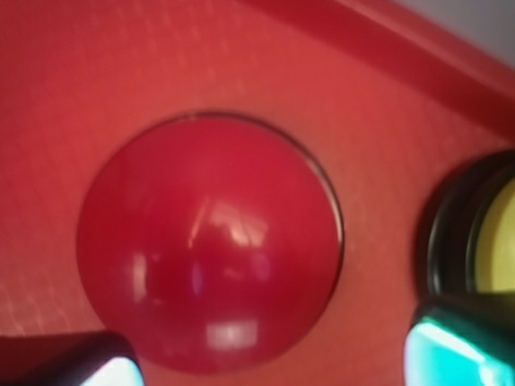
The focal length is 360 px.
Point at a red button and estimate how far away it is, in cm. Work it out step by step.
Location: (211, 240)
Opposite edges: (78, 243), (340, 243)
Size in the image = 340 - 78 = 262 px
Real size ≈ 7.4 cm
Distance = focal length × real size / size in the image = 360 × 7.4 / 262 = 10.2 cm
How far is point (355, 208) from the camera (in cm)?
13.6
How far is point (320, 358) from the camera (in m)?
0.135
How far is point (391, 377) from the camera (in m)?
0.139
